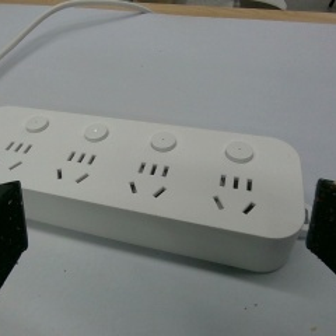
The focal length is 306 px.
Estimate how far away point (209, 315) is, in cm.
13.7
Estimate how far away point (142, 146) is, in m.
0.173
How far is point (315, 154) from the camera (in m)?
0.197
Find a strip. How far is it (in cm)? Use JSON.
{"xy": [126, 180], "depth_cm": 15.7}
